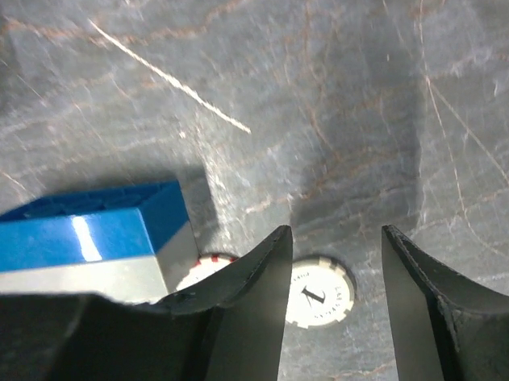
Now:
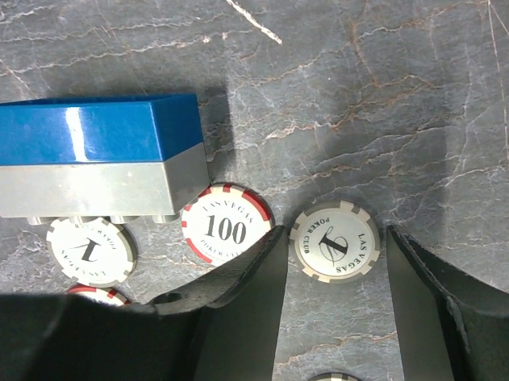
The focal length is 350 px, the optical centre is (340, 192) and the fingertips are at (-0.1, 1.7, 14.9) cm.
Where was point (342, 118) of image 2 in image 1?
[311, 189]
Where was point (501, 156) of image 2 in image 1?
[457, 208]
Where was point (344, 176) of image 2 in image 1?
[320, 238]
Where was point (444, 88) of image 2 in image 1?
[399, 156]
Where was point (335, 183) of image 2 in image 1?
[312, 244]
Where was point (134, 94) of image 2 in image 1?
[122, 186]
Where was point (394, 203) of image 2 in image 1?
[367, 256]
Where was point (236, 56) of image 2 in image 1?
[211, 146]
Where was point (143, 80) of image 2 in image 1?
[129, 173]
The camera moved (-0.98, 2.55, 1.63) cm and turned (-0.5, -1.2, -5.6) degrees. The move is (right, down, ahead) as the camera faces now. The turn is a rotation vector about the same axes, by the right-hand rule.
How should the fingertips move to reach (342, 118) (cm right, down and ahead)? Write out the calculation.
Same point in image 1: (311, 189)
Lens distortion: small
With the camera's turn undone = (311, 189) rotated by (0.5, 1.2, 5.6) degrees = (319, 184)
Shift in y = 184 − 118 = 66 px
Pixels from centre = 184 − 192 = -8 px
Depth = (focal length × move down − pixels from centre × move ahead) / shift = (350 × 2.55 − (-8) × 1.63) / 66 = (892.5 − (-13.04)) / 66 = 905.54 / 66 = 13.7 cm
Right of the camera = (x − centre x) × depth / focal length = (342 − 340) × 13.7 / 350 = 0.1 cm
Down from the camera = (y − centre y) × depth / focal length = (118 − 192) × 13.7 / 350 = -2.9 cm
Offset = (right, down, depth) − fingertips = (0.1, -2.9, 13.7) − (-0.1, 1.7, 14.9) = (0.2, -4.6, -1.2) cm
Between the fingers? no
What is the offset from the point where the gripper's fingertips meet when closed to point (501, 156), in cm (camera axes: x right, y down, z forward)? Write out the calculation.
Same point in image 1: (457, 208)
Lens distortion: small
With the camera's turn undone = (457, 208) rotated by (0.5, 1.2, 5.6) degrees = (463, 217)
Shift in y = 217 − 156 = 61 px
Pixels from centre = 217 − 192 = 25 px
Depth = (focal length × move down − pixels from centre × move ahead) / shift = (350 × 2.55 − 25 × 1.63) / 61 = (892.5 − 40.75) / 61 = 851.75 / 61 = 14.0 cm
Right of the camera = (x − centre x) × depth / focal length = (501 − 340) × 14.0 / 350 = 6.4 cm
Down from the camera = (y − centre y) × depth / focal length = (156 − 192) × 14.0 / 350 = -1.4 cm
Offset = (right, down, depth) − fingertips = (6.4, -1.4, 14.0) − (-0.1, 1.7, 14.9) = (6.5, -3.1, -0.9) cm
Between the fingers? no
